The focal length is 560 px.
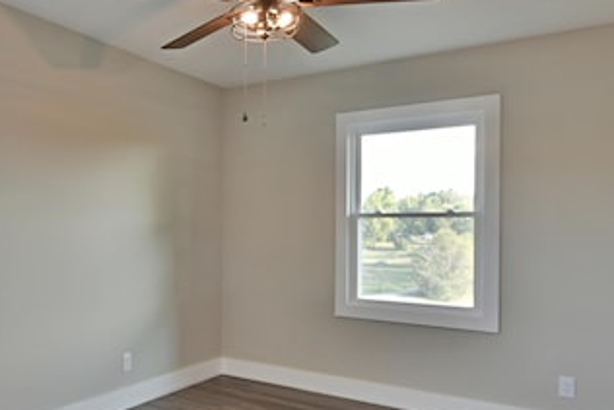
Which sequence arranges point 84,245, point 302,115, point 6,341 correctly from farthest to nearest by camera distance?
point 302,115 > point 84,245 > point 6,341

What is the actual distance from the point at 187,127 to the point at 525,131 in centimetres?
245

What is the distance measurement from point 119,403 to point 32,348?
34.0 inches

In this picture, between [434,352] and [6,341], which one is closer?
[6,341]

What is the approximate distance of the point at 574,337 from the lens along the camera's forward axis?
147 inches

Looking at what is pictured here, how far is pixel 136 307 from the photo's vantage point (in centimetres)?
397

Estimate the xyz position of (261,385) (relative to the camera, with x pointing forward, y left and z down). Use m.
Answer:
(4.54, 0.40, 1.49)

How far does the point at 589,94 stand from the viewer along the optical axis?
12.4 feet

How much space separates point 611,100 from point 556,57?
1.35ft

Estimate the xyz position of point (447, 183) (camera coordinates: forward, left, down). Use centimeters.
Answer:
(415, -94, -14)

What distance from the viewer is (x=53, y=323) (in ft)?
10.7

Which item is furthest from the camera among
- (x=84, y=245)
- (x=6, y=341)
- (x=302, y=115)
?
(x=302, y=115)

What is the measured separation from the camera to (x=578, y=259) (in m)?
3.75

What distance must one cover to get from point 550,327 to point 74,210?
123 inches

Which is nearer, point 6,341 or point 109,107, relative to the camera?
point 6,341

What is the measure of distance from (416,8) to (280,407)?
2766 millimetres

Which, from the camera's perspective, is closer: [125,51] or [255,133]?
[125,51]

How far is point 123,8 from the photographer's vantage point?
124 inches

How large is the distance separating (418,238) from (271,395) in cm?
163

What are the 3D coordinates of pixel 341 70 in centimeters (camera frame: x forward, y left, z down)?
(447, -22, -102)

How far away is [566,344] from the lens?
3.75 meters

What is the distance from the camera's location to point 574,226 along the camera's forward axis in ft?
12.4

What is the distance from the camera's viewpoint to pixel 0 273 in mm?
2965
